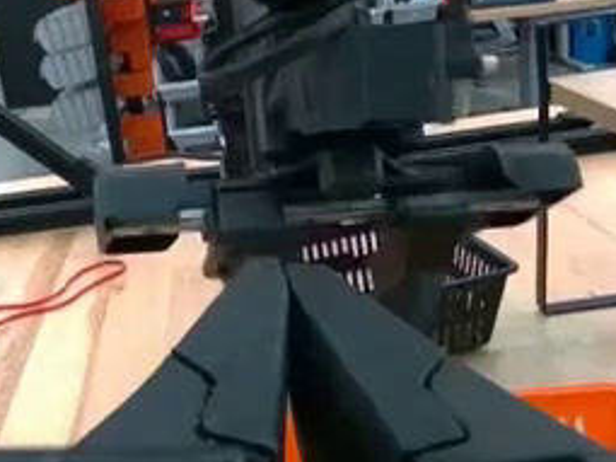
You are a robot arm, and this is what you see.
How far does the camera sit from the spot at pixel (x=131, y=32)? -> about 2361mm
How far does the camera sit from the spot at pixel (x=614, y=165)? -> about 717mm
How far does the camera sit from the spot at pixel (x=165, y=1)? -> about 2327mm
